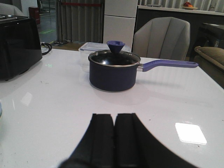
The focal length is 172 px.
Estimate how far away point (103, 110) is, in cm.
45.4
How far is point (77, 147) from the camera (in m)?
0.081
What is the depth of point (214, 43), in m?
1.753
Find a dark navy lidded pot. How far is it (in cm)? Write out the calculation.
Location: (113, 71)
Endpoints: (89, 66), (197, 66)
Size in the image = 197 - 89 = 108 px
Real size ≈ 33.3 cm
Depth = focal length × real size / size in the image = 172 × 33.3 / 108 = 53.0 cm
